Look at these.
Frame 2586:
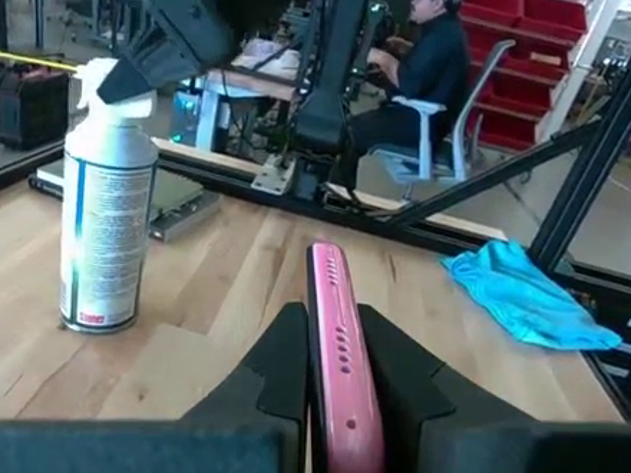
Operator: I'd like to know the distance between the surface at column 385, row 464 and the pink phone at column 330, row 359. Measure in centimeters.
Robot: Roughly 2 centimeters
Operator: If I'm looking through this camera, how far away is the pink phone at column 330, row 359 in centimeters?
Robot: Roughly 8 centimeters
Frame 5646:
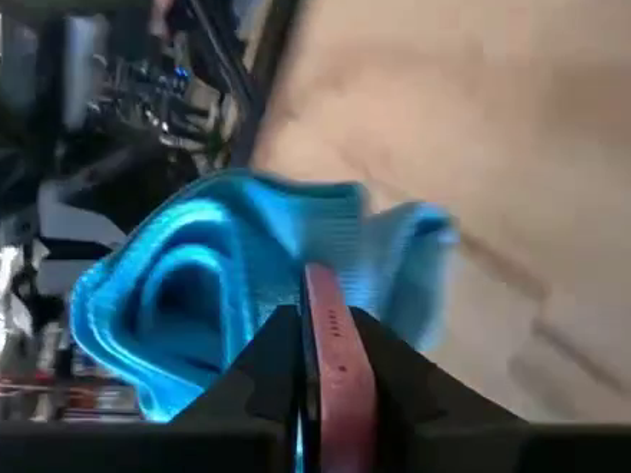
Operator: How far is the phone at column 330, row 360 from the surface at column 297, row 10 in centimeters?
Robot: Roughly 57 centimeters
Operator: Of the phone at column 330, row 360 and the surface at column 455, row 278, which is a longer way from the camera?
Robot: The surface at column 455, row 278
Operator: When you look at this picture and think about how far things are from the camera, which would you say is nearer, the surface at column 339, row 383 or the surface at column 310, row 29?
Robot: The surface at column 339, row 383
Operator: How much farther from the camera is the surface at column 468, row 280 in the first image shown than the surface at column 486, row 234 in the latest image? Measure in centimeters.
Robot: 40 centimeters
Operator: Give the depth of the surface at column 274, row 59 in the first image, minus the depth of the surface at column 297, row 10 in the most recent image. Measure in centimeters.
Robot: 176 centimeters
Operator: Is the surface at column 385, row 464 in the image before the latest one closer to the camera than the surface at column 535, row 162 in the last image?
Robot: Yes
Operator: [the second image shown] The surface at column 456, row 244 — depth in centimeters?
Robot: Roughly 25 centimeters
